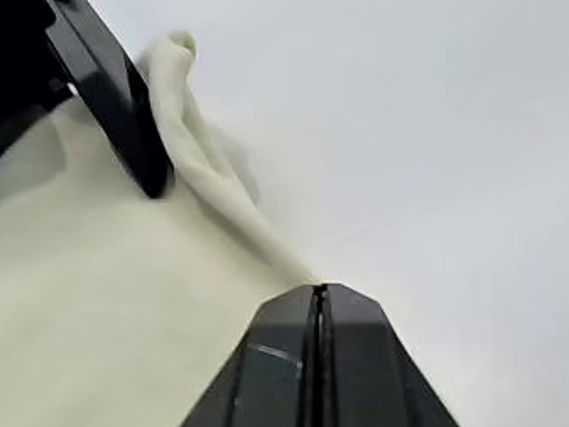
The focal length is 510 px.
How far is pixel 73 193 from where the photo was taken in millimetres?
157

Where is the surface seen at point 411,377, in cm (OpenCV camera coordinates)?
(1.7, 2.3, 6.8)

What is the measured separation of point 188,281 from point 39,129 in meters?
0.09

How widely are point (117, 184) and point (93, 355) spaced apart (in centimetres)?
5.2

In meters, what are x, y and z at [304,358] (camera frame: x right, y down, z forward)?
(0.003, 0.020, 0.069)

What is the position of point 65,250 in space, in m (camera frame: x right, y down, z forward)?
(-0.059, 0.010, 0.144)

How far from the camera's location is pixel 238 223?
0.424 feet

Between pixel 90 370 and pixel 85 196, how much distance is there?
0.182 feet

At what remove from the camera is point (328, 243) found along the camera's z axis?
12.6 centimetres

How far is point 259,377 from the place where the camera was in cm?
6.6

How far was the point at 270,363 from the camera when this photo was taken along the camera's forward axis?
6.8 cm

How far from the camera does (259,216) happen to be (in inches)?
5.09

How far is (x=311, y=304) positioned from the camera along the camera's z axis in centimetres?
8.9

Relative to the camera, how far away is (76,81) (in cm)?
15.7

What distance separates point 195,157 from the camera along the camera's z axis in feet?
0.46

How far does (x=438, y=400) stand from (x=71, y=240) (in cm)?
11.3

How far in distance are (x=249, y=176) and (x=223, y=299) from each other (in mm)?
49
